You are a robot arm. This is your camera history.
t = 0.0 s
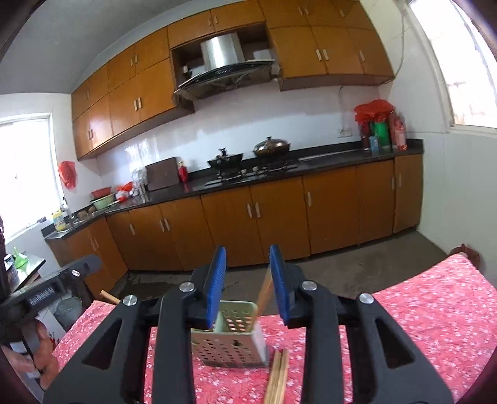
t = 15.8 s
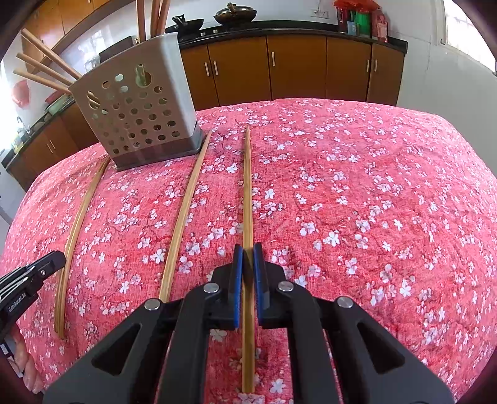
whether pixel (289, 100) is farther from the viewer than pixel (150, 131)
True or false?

true

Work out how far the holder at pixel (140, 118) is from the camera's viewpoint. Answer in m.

0.17 m

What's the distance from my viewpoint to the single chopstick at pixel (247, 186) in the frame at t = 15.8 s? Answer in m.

0.17 m

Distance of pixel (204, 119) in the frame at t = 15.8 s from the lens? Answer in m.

0.27 m

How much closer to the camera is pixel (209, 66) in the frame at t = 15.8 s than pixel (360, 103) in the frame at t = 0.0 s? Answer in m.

0.54 m

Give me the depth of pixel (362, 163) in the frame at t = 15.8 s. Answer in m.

0.18 m

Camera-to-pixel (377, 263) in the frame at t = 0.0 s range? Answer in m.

1.18 m

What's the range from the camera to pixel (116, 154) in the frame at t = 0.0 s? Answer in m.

1.99 m

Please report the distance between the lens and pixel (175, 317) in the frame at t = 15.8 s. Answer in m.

0.06 m

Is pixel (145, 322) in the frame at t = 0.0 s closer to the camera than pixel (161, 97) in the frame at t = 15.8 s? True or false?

true

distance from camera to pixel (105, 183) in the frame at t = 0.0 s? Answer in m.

2.13 m

